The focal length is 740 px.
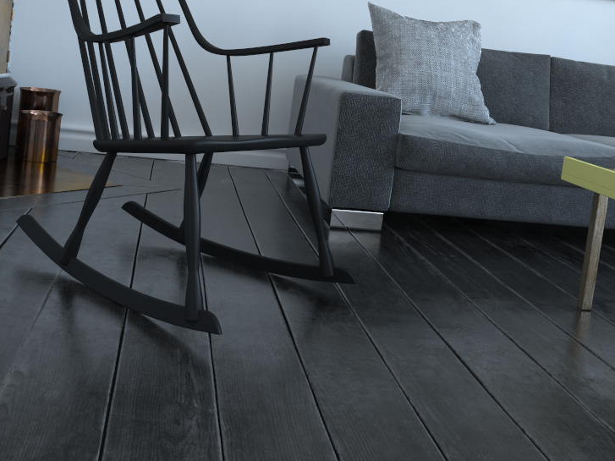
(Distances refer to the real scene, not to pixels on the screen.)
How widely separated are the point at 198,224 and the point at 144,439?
1.59ft

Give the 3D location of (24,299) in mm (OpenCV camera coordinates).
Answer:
(-605, 142, 1666)

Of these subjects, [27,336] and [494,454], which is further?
[27,336]

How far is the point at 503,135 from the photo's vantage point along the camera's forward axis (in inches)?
109

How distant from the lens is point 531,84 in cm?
338

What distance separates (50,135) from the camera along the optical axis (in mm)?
3121

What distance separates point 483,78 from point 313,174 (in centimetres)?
171

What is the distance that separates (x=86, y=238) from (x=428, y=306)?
97 centimetres

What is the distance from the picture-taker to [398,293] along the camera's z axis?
6.58ft

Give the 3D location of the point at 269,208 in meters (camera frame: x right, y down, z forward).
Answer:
(-0.14, -0.08, 2.81)

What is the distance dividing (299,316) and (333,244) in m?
0.67

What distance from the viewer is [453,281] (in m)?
2.17

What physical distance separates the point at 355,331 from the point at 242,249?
0.63m

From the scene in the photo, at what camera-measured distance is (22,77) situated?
11.1 feet

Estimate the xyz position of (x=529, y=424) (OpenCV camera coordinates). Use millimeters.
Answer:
(393, 337, 1375)

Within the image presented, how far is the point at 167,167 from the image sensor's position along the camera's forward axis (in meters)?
3.37

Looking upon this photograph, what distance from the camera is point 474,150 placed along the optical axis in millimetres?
2592

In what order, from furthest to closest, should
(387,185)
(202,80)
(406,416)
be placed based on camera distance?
(202,80), (387,185), (406,416)

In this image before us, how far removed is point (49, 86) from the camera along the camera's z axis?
3.41 metres

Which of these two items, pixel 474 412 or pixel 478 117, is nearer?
pixel 474 412

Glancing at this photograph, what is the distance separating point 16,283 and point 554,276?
1.55 m

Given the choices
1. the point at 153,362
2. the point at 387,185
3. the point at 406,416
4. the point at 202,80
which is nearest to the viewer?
the point at 406,416

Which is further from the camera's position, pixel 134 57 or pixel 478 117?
pixel 478 117
